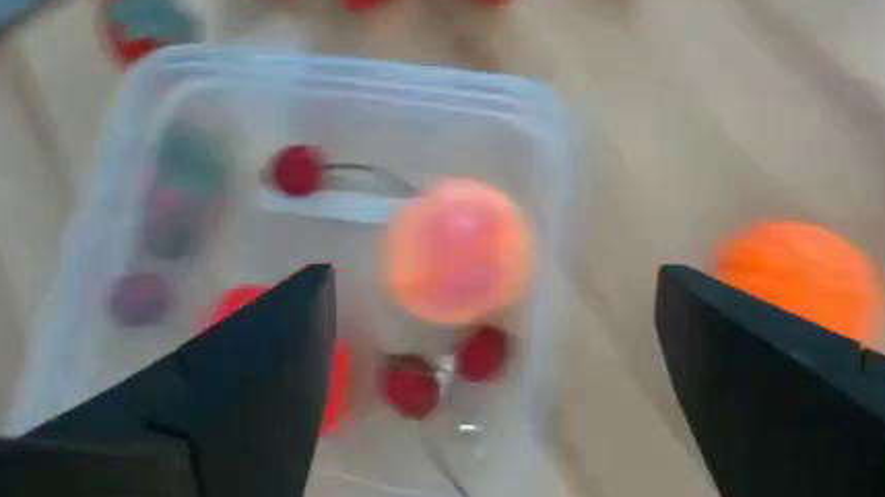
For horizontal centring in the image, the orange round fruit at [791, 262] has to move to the left.
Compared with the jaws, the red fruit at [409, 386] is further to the left in the image.
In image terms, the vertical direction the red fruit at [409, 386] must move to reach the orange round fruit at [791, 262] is up.
